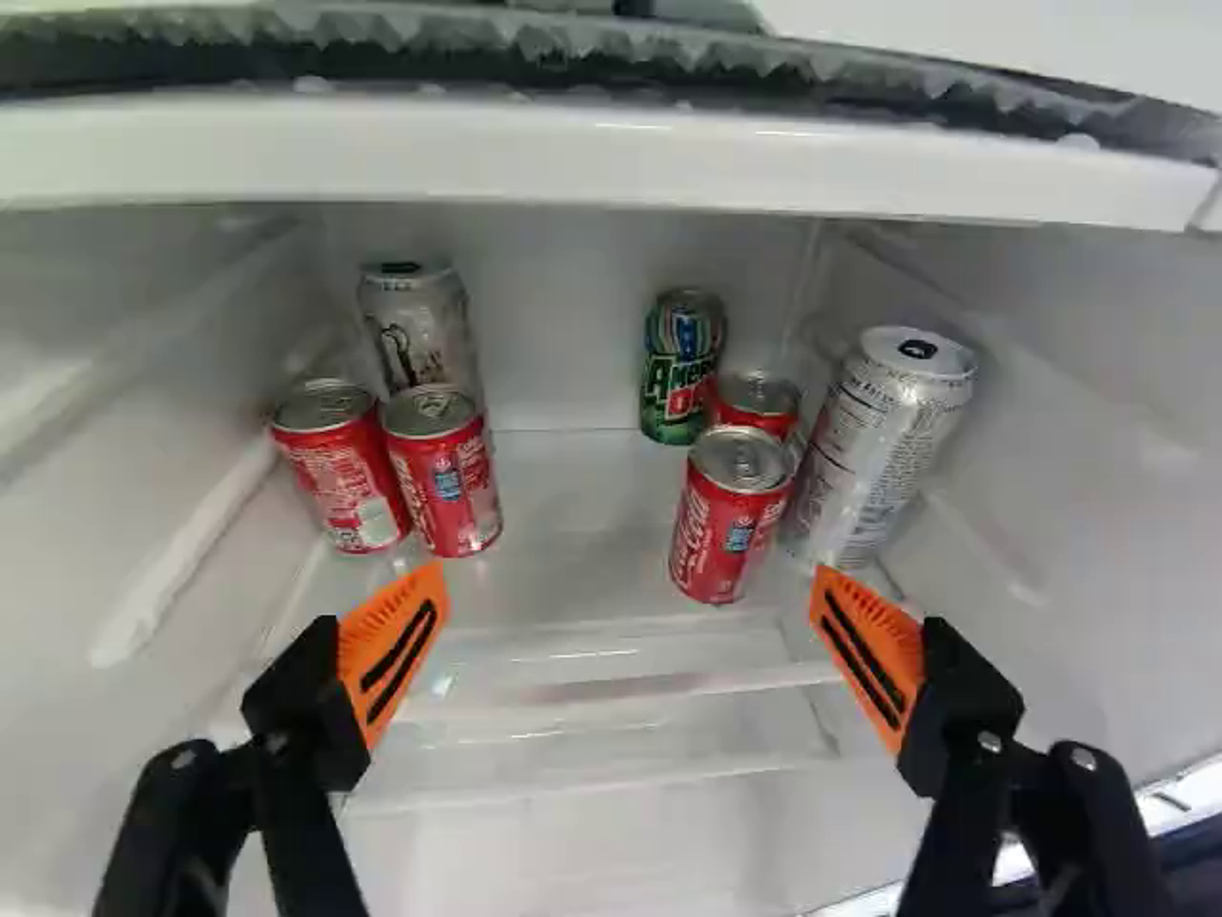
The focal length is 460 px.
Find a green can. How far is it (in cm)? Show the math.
Pixel: (680, 367)
Endpoints: (677, 446), (688, 287)
Size in the image = sqrt((688 - 677)^2 + (446 - 287)^2) = 159 px
Real size: about 13.0 cm
Distance = focal length * real size / size in the image = 460 * 13.0 / 159 = 37.6 cm
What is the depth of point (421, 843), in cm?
47.1
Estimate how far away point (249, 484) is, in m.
0.24
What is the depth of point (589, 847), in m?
0.48
